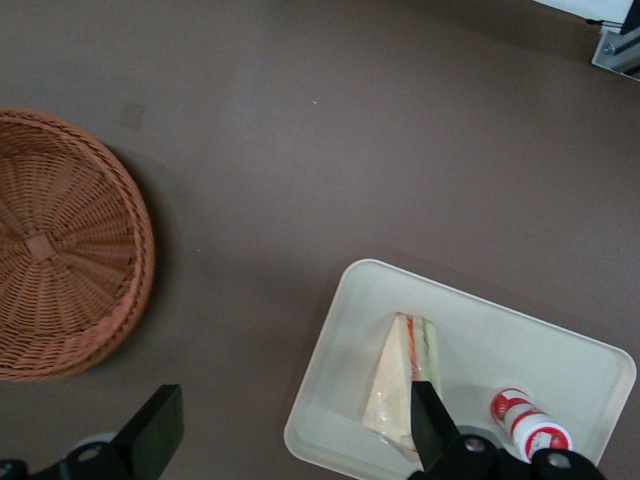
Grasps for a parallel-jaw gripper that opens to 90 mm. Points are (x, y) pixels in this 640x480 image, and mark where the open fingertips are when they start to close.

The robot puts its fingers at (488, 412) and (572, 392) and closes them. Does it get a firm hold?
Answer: No

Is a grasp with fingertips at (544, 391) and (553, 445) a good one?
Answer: Yes

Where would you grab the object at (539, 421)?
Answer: [[493, 433], [569, 413]]

